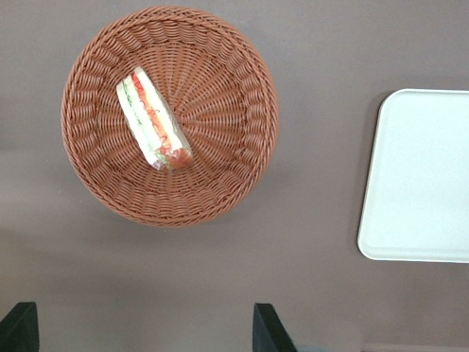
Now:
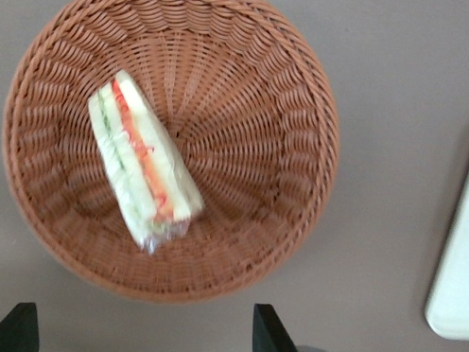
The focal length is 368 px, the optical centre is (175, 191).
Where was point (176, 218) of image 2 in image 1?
[173, 149]
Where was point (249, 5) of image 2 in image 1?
[216, 24]
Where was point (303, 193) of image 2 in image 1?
[258, 146]
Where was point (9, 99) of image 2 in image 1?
[67, 84]
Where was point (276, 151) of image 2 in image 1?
[241, 121]
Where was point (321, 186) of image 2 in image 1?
[269, 140]
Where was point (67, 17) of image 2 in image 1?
[106, 33]
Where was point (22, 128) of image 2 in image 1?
[74, 104]
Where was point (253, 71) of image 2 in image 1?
[223, 67]
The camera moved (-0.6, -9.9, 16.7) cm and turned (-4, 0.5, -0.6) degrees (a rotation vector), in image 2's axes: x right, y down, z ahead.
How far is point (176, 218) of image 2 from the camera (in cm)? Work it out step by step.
Match in image 1: (173, 149)
Lens distortion: small
With the camera's turn undone = (173, 149) rotated by (4, -0.5, 0.6) degrees = (170, 123)
Parallax in y = 123 - 218 = -95 px
Pixels from centre = 123 - 191 = -68 px
Depth = (focal length * move down - pixels from centre * move ahead) / parallax = (368 * (-9.9) - (-68) * 16.7) / (-95) = (-3643.2 - (-1135.6)) / (-95) = -2507.6 / (-95) = 26.4 cm
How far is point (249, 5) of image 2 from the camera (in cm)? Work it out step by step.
Match in image 1: (216, 24)
Lens distortion: small
With the camera's turn undone = (216, 24) rotated by (4, -0.5, 0.6) degrees = (216, -7)
Parallax in x = 216 - 249 = -33 px
Pixels from centre = 216 - 175 = 41 px
Depth = (focal length * move right - pixels from centre * move ahead) / parallax = (368 * (-0.6) - 41 * 16.7) / (-33) = (-220.8 - 684.7) / (-33) = -905.5 / (-33) = 27.4 cm
